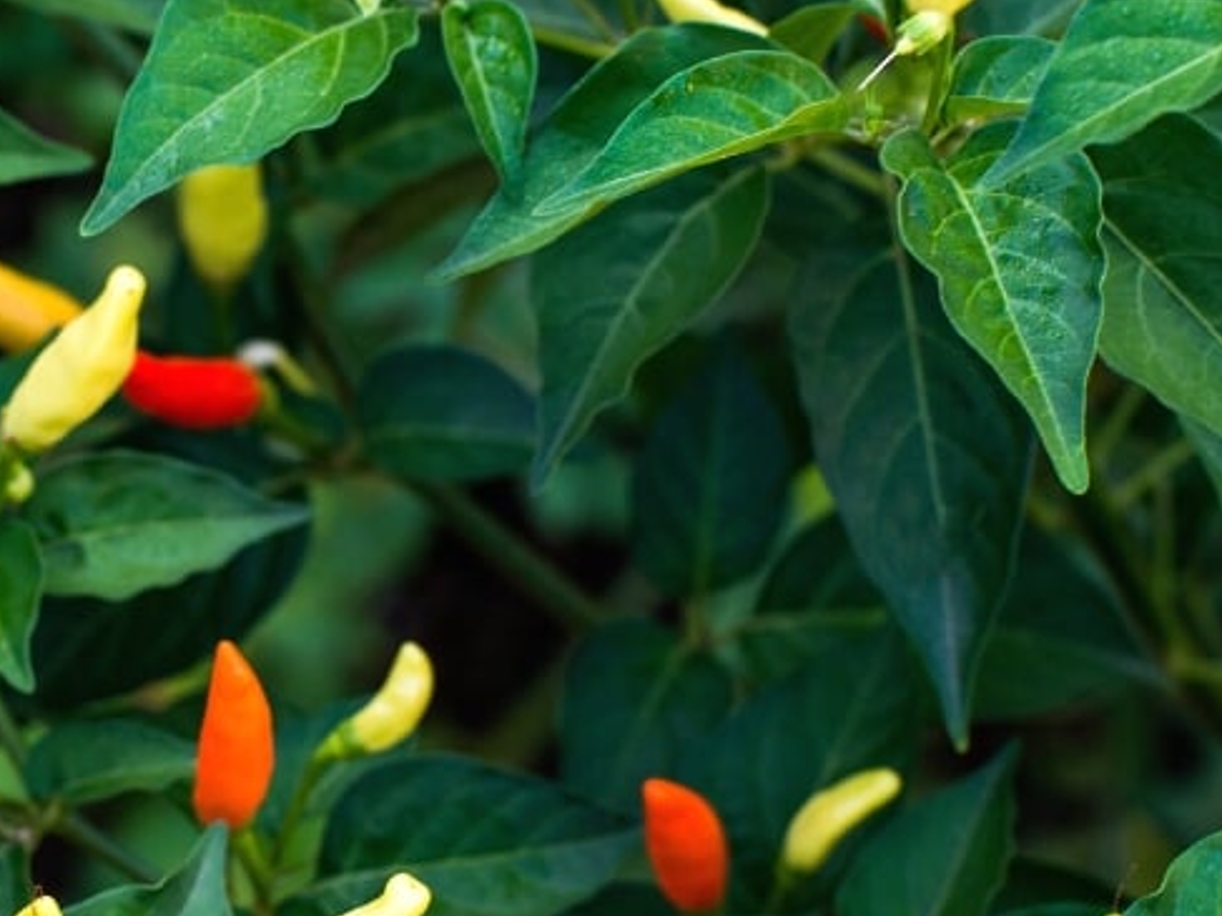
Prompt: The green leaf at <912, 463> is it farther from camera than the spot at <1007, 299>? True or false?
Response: True.

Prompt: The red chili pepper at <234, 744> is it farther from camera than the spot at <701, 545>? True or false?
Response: False.

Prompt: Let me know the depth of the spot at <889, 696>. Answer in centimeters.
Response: Roughly 64.2 cm.

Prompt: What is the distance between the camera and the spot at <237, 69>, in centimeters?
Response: Close to 54.2 cm.

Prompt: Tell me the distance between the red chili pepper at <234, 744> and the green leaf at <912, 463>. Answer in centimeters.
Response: ~10.7 cm

